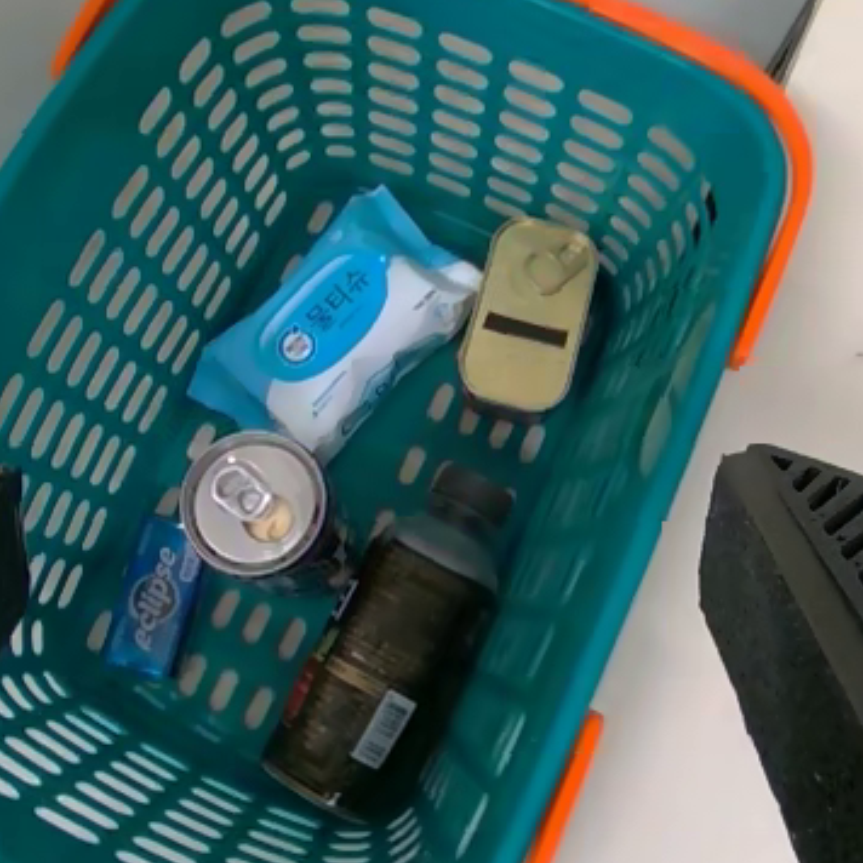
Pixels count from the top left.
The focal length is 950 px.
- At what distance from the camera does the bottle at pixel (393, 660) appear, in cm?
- approx. 41.6 centimeters
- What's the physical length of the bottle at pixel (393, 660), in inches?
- approx. 6.4 inches
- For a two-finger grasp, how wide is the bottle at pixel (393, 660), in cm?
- approx. 6.3 centimeters
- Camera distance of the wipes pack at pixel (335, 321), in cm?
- approx. 47.2 centimeters
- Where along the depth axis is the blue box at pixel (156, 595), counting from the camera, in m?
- approx. 0.465 meters
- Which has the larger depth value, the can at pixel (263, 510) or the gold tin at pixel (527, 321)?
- the gold tin
